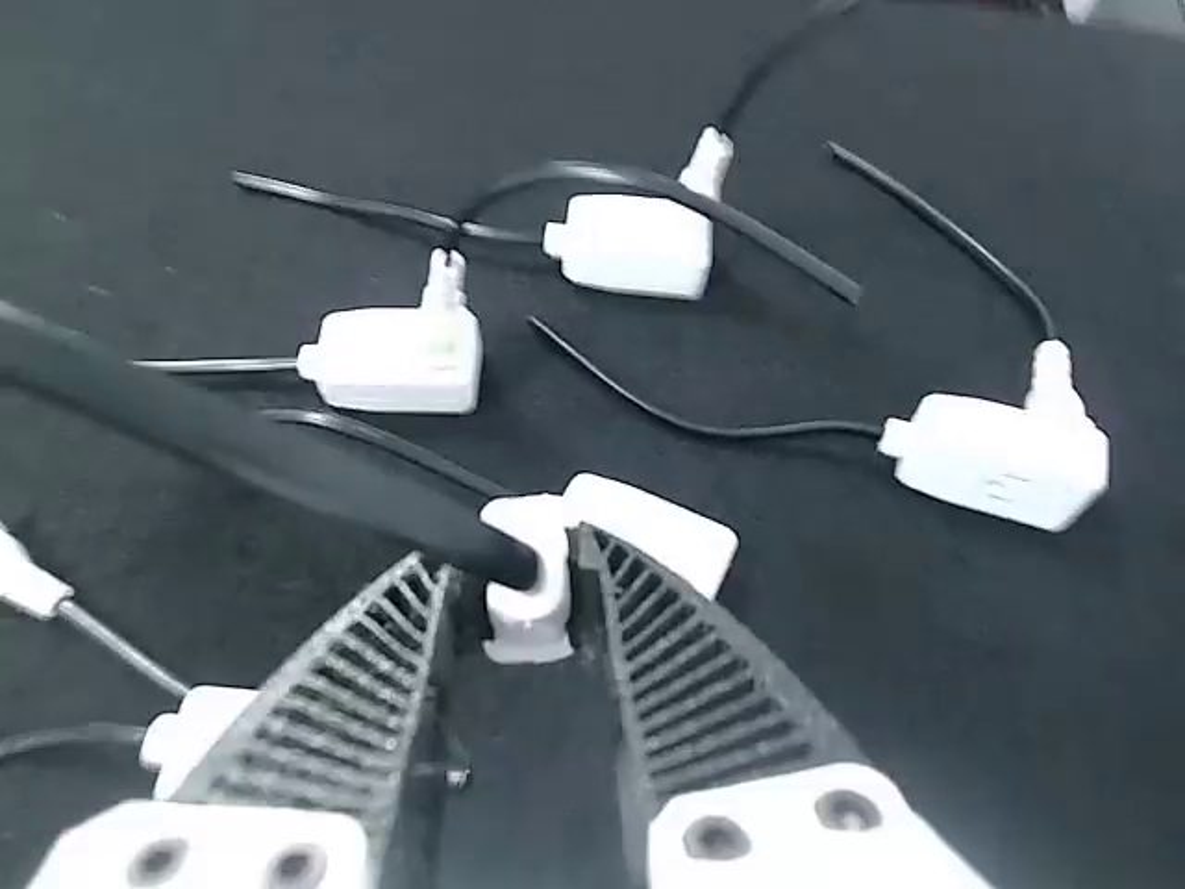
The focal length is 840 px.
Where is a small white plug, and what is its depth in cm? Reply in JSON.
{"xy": [376, 360], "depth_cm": 26.6}
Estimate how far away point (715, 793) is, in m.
0.078
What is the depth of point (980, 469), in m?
0.238
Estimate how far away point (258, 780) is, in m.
0.082
